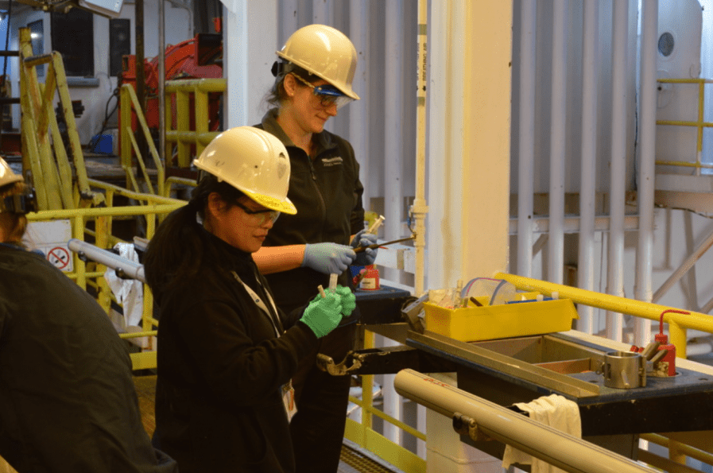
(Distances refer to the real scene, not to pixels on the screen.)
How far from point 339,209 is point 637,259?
253 inches

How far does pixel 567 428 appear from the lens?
210cm

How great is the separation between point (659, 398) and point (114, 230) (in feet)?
24.6

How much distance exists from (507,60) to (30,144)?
5.32m

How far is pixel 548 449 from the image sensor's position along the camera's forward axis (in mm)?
1819

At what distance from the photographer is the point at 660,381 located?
7.55ft

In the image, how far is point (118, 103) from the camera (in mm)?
13553

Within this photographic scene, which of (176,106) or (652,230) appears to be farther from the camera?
(176,106)

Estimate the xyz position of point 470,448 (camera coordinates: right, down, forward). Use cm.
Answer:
(40, 76, 303)

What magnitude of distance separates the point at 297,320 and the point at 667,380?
1.02 meters

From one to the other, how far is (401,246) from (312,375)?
3.78 metres

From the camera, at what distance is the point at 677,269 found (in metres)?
9.53

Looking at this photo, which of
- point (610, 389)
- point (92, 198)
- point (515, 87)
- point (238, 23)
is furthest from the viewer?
point (515, 87)

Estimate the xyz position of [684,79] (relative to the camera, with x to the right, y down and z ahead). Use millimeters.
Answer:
(3502, -1671, 9025)

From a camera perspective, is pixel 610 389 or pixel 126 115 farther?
pixel 126 115

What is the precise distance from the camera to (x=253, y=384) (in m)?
1.85

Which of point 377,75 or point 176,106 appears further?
point 176,106

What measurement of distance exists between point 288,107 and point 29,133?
5.42 m

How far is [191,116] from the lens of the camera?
13.1 m

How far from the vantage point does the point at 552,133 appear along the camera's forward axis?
7809 millimetres

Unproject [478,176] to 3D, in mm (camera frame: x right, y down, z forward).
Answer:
(488, -239, 3405)

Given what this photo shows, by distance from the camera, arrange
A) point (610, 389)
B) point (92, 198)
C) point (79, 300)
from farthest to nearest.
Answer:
point (92, 198) → point (610, 389) → point (79, 300)

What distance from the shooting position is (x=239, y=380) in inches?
72.4
